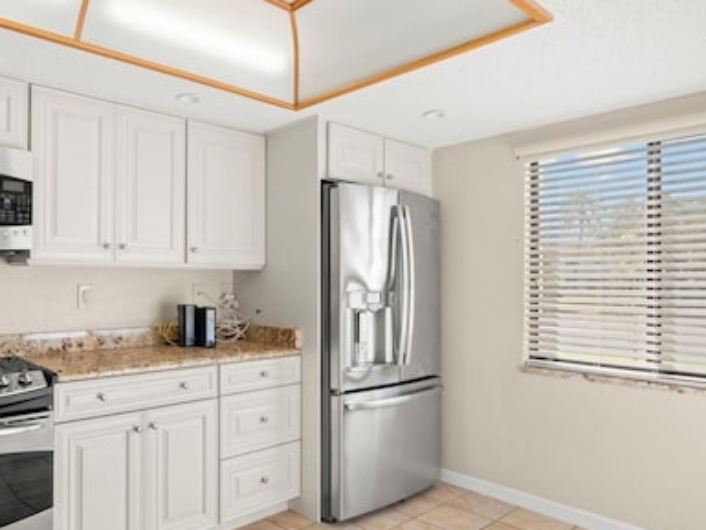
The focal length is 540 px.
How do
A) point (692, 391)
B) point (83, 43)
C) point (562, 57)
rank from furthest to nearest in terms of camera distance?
1. point (692, 391)
2. point (562, 57)
3. point (83, 43)

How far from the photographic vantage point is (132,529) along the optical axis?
232 cm

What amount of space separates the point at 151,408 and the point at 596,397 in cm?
238

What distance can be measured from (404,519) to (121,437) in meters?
1.71

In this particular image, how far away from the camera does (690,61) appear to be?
2508 millimetres

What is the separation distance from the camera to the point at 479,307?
11.9 feet

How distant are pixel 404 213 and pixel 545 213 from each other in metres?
0.83

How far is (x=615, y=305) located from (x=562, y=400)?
618mm

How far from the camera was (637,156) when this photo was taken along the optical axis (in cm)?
308

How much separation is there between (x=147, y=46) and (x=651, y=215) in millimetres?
2587

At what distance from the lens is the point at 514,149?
137 inches

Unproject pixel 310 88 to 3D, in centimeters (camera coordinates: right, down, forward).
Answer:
(-22, -88, 275)

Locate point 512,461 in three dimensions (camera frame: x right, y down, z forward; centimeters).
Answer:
(96, 122, 345)

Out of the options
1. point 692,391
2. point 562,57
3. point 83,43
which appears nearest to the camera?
point 83,43

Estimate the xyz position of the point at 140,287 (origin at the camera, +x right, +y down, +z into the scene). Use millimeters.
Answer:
(-1249, 130, 3045)

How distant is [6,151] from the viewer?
7.27 feet

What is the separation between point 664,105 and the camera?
3.00 m

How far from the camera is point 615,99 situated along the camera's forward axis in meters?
2.98

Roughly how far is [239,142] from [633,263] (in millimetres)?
2264

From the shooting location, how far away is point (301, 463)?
3.10m

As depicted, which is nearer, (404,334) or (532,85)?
(532,85)

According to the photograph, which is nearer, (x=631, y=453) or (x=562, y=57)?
(x=562, y=57)

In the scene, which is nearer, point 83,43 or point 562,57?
point 83,43
